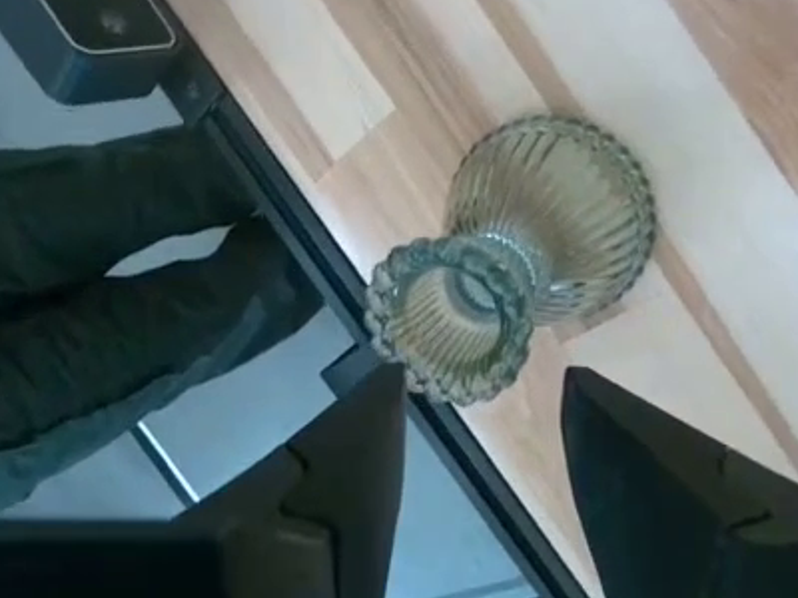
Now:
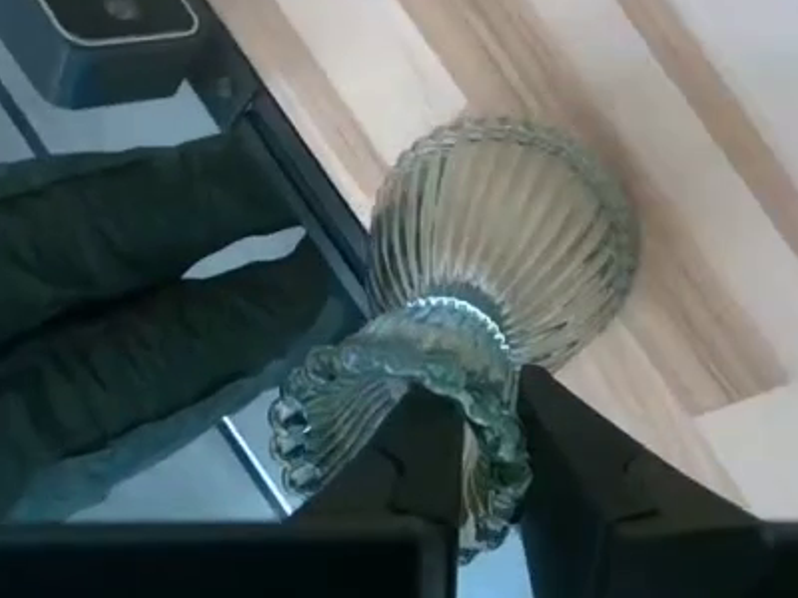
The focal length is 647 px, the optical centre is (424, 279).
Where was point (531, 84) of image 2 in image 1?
[442, 97]
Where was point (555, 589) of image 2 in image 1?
on the gripper
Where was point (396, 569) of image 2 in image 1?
on the gripper
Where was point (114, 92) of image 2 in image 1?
[103, 91]
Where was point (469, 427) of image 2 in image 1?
on the gripper
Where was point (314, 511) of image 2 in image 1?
on the gripper
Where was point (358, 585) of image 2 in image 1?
on the gripper
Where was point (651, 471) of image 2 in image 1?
on the gripper
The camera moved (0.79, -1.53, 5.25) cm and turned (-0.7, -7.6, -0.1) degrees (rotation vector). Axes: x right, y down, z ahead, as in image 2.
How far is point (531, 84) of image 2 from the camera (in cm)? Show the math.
Same point in image 1: (442, 97)
Lens distortion: small
Without the rotation = (442, 97) rotated by (0.7, 7.6, 0.1) degrees = (529, 86)
Disparity in x = 529 - 531 = -2 px, too small to triangulate
Depth ≈ 15.1 cm
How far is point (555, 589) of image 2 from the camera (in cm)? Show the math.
Same point in image 1: it moves with the camera, so can't triangulate
Depth ≈ 7.3 cm
